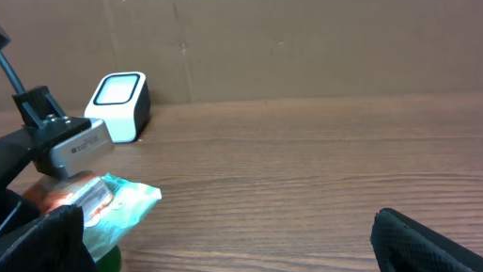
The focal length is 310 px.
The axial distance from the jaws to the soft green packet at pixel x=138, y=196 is 9.3 centimeters.
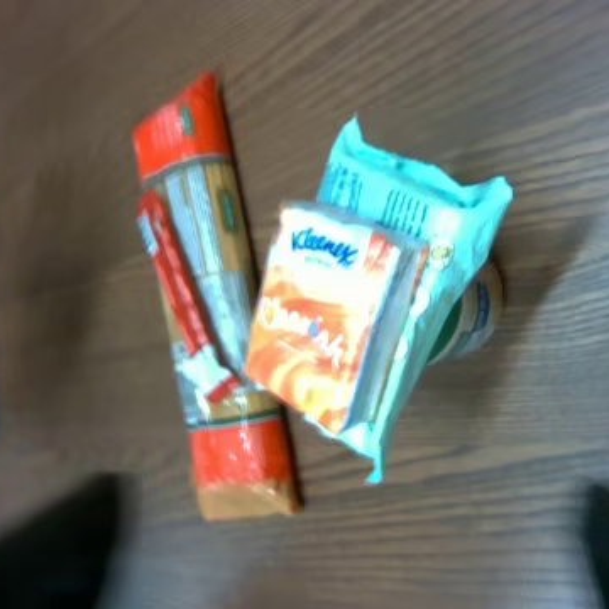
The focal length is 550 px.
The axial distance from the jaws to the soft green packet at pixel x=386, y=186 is 12.8 centimeters.
